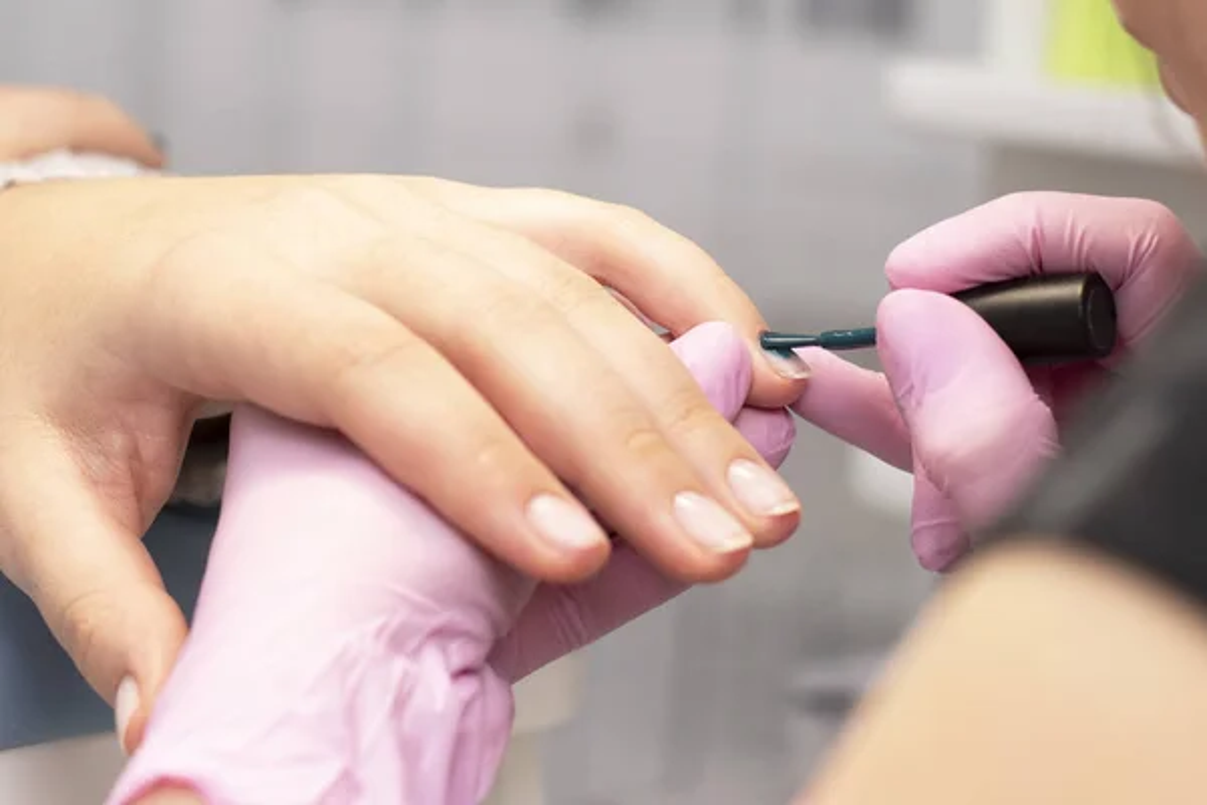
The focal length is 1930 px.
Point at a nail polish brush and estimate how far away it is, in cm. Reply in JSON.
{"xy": [1014, 318], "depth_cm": 33.7}
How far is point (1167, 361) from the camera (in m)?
0.225
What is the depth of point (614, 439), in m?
0.309
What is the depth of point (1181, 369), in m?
0.223
